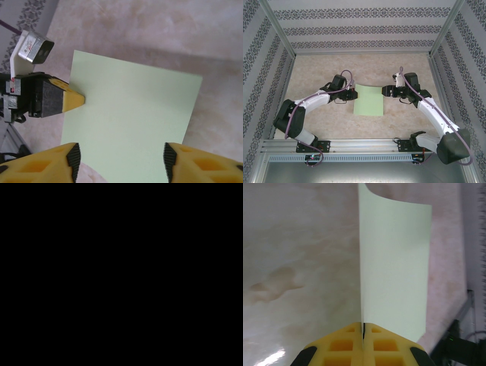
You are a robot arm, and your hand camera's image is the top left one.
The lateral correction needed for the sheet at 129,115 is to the right.
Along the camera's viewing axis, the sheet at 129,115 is 216 mm out.
